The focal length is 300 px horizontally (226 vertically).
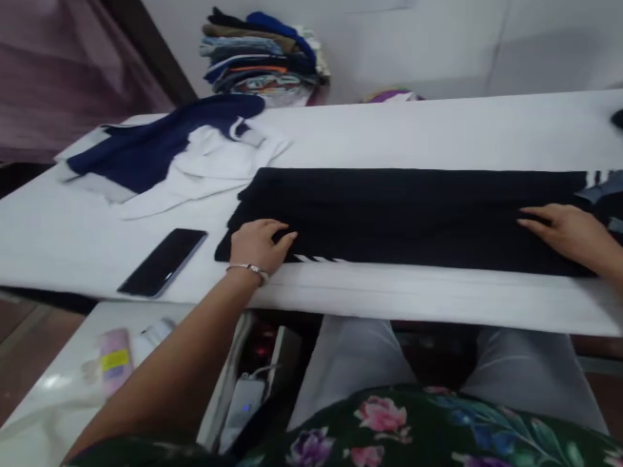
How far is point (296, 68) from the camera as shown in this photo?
1.035 meters

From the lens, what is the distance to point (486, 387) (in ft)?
1.657

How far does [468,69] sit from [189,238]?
4.807 feet

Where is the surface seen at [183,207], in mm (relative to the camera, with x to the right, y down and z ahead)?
(-266, -75, 638)

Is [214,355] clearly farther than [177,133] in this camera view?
No

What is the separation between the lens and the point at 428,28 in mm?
1022

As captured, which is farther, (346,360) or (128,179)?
(128,179)

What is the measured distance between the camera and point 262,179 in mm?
629

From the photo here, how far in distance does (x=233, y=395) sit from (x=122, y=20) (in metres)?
2.266

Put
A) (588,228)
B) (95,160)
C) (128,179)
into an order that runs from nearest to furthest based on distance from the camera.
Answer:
(588,228)
(128,179)
(95,160)

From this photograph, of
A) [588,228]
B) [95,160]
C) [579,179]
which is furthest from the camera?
[95,160]

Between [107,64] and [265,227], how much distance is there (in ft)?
5.648

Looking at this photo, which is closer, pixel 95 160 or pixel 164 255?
pixel 164 255

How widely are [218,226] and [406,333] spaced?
0.815 meters

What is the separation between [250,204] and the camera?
57.5cm

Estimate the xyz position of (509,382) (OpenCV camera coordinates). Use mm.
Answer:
(304, 297, 492)

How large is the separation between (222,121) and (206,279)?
531mm

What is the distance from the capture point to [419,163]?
575 mm

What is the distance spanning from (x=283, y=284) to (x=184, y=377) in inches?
6.81

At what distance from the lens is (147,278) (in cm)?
52.9

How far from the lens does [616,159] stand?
481mm

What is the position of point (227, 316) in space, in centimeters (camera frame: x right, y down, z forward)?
(-9.6, 12.4, 38.4)

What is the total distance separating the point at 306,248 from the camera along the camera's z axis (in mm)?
487
